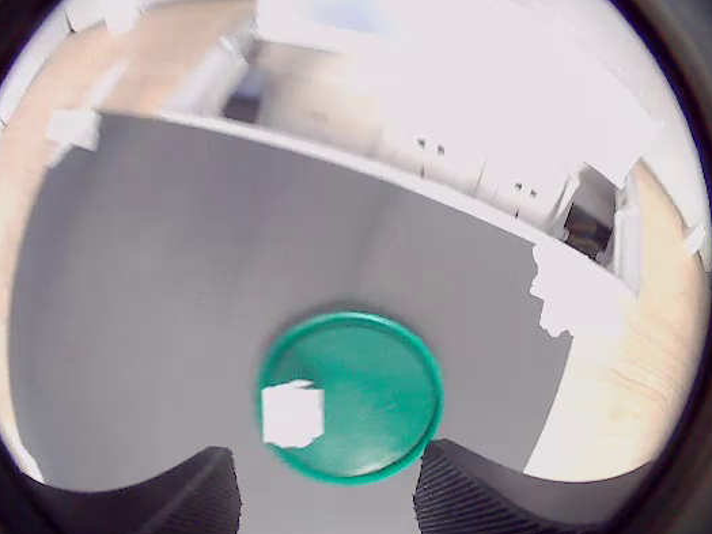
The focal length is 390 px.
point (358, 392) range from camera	6.6 inches
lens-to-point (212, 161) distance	7.3 inches
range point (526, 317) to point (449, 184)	5.8 inches
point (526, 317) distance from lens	7.0 inches
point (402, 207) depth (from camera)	7.3 inches
